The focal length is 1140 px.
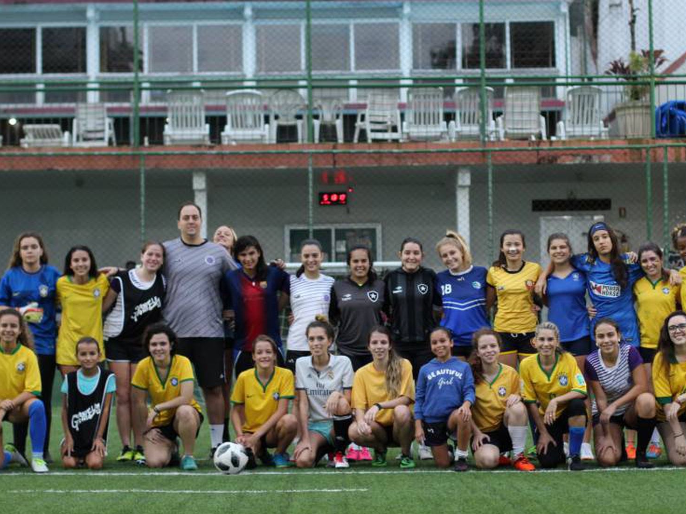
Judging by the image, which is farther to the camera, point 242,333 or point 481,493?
point 242,333

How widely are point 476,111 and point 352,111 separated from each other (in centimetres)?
279

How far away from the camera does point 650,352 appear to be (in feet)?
26.6

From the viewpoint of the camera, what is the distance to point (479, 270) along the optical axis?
831cm

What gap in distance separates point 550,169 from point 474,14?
13.2 feet

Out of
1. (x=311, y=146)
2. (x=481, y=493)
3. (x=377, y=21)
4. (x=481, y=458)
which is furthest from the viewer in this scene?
(x=377, y=21)

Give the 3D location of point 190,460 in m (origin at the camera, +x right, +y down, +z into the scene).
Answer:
(-1.01, 1.36, 7.61)

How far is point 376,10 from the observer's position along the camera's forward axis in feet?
65.3

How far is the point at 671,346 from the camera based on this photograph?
296 inches

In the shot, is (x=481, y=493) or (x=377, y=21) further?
(x=377, y=21)

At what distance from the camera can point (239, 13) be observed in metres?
20.0

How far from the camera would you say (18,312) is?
25.4 ft

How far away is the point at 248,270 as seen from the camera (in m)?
8.29

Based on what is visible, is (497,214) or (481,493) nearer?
(481,493)

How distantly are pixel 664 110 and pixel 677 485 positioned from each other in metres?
10.9

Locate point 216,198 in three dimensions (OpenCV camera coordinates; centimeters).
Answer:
(-201, -92, 1809)

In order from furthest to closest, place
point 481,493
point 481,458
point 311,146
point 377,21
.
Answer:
point 377,21 → point 311,146 → point 481,458 → point 481,493

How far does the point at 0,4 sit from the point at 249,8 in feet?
14.4

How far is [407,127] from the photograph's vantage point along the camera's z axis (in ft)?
53.0

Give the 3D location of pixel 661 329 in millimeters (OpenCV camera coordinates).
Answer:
(2127, 485, 7587)

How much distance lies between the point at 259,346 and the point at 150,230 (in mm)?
10995

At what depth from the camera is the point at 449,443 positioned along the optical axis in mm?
8370

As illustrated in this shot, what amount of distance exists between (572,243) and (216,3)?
24.4 ft
